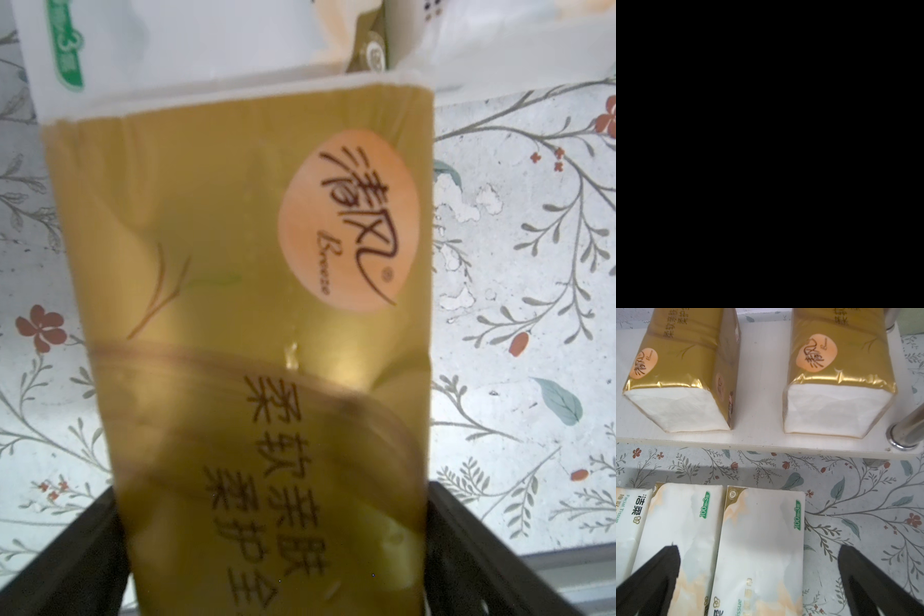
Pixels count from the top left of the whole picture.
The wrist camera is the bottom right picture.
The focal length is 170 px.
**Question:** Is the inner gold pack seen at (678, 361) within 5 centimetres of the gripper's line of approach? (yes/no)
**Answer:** no

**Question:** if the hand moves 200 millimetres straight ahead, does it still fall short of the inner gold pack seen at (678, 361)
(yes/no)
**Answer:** no

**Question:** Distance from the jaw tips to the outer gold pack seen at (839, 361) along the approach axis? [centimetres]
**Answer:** 7.9

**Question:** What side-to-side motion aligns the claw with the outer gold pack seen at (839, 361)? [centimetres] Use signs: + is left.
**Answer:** -5.7

